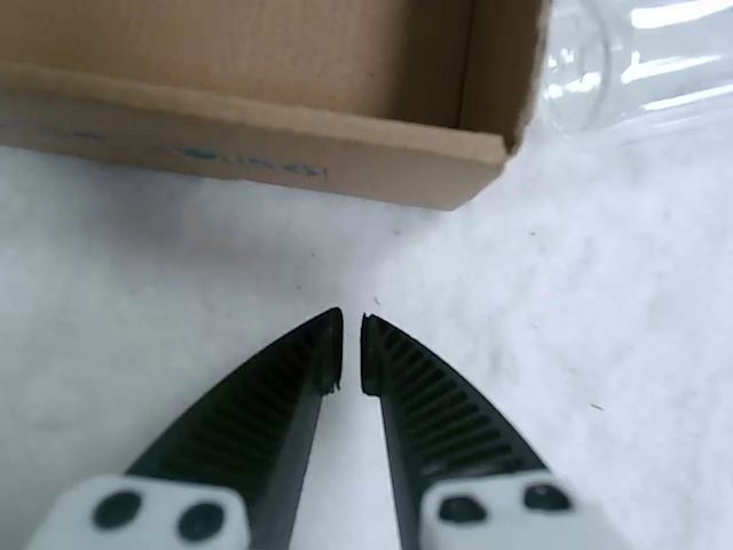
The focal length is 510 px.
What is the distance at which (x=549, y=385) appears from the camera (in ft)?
0.538

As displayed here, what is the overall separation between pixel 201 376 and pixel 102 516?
0.090m

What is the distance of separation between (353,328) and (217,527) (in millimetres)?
95

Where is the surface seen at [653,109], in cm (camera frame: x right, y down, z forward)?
(8.7, -5.2, 16.3)

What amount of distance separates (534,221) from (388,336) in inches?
2.66

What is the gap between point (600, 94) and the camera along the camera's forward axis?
0.530 ft

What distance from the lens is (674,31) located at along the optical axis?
0.159 meters

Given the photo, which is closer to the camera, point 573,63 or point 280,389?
point 280,389

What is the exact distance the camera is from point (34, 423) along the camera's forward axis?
6.15 inches

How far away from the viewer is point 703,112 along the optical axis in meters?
0.166

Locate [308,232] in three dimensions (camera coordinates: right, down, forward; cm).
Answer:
(-2.2, -1.4, 16.3)

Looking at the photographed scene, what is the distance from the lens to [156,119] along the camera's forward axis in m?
0.104

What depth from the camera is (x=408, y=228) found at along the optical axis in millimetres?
165

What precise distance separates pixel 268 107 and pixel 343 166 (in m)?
0.028

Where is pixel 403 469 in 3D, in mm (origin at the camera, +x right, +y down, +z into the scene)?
(4, 33, 89)

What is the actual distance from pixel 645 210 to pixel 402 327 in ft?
0.288

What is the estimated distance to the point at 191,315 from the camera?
0.160 metres

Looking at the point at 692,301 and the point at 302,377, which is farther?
the point at 692,301

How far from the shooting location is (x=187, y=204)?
162 mm

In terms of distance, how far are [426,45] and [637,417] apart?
135mm

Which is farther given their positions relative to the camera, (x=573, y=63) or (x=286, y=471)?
(x=573, y=63)
